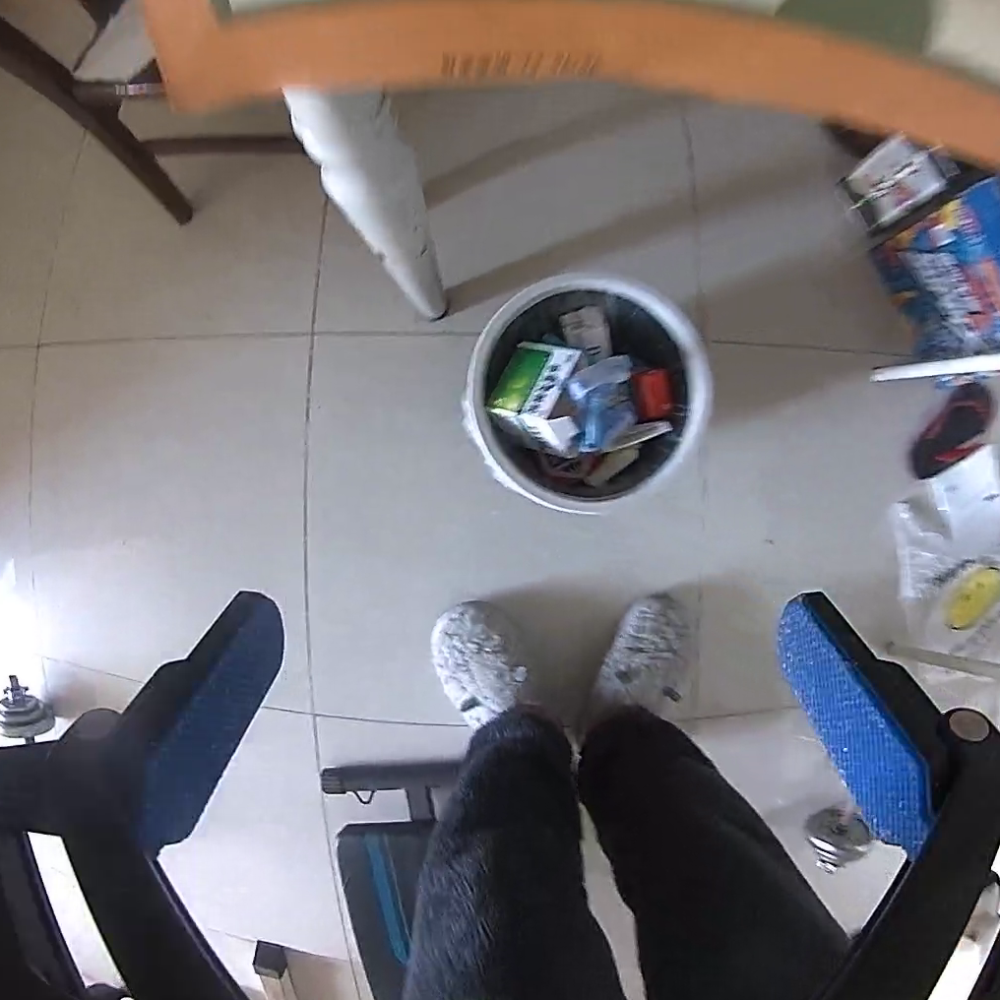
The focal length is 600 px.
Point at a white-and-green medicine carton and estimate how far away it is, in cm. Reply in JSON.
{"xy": [531, 403], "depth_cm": 58.4}
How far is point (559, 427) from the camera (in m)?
0.589
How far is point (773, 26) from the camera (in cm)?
18.6
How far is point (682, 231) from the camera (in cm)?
90.1
